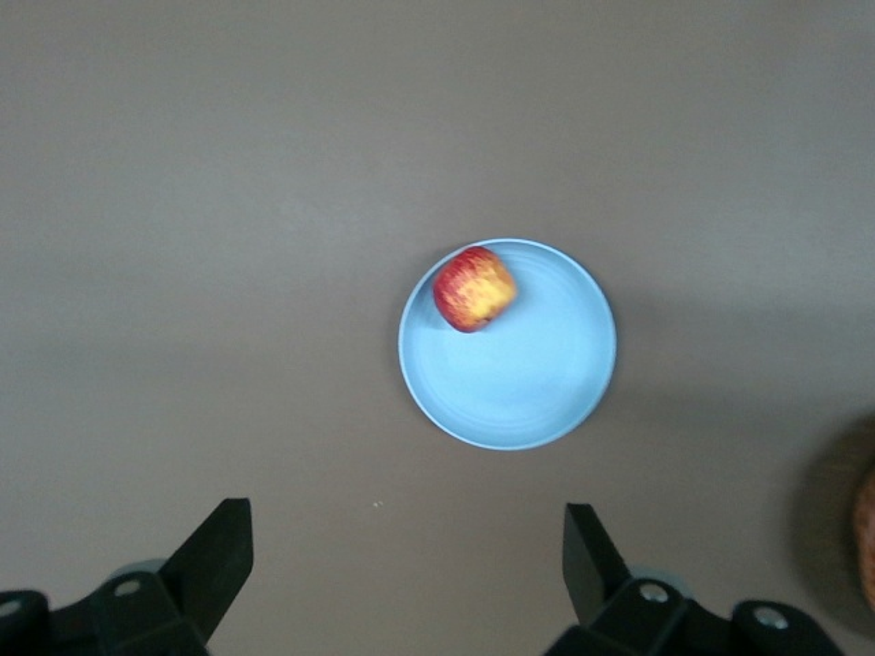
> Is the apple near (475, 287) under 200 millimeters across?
Yes
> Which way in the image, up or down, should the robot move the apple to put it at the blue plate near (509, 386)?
down
